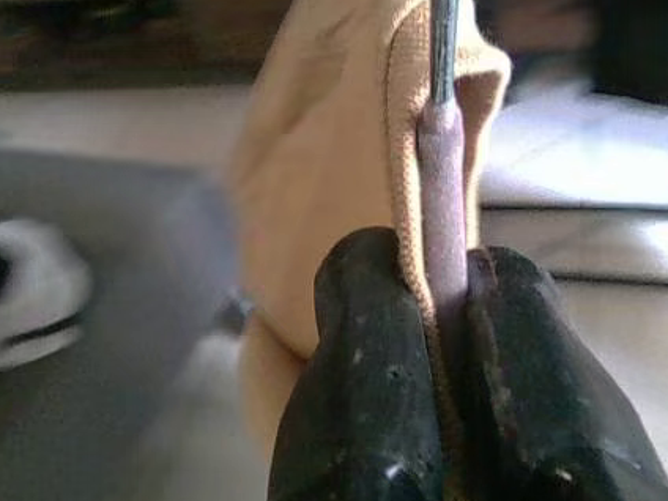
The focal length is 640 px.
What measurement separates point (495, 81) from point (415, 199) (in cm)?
2.6

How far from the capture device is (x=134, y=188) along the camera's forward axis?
81.9cm

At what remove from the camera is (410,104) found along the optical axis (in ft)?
0.24

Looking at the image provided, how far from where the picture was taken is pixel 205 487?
2.845 feet

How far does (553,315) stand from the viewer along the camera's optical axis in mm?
70

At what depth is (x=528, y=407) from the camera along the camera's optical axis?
6.0 cm

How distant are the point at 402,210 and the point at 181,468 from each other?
0.90 m

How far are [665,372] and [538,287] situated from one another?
854mm

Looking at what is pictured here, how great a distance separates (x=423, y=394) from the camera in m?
0.06

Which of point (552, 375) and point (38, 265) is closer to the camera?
point (552, 375)

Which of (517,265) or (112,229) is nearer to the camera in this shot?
(517,265)

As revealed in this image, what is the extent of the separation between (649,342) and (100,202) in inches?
29.41

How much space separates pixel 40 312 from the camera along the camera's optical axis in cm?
66.3

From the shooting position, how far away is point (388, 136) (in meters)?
0.08

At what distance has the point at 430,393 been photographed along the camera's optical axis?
0.07 meters

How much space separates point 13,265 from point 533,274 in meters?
0.69

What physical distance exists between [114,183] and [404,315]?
2.692ft

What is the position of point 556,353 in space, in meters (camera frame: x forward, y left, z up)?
(0.065, -0.023, -0.011)

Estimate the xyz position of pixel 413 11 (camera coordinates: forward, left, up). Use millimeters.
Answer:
(78, -10, 30)

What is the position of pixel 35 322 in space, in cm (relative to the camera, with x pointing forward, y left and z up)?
(65.8, 30.0, -7.1)
